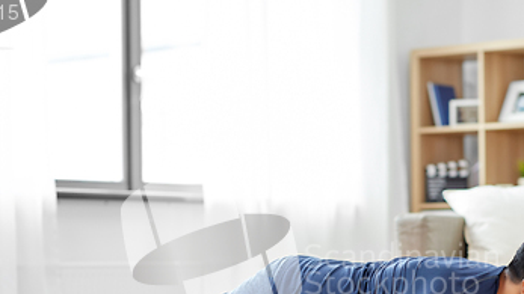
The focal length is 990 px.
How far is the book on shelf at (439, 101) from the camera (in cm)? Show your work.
Edges: (439, 83), (445, 125)
Physical span: about 22.8 cm
Apparent span = sqrt((445 - 439)^2 + (125 - 83)^2) = 42 px
Depth = focal length * physical span / apparent span = 990 * 22.8 / 42 = 537.4 cm
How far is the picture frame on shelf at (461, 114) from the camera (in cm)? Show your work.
Edges: (448, 112), (478, 112)
Physical span: about 15.8 cm
Apparent span = 478 - 448 = 30 px
Depth = focal length * physical span / apparent span = 990 * 15.8 / 30 = 521.4 cm
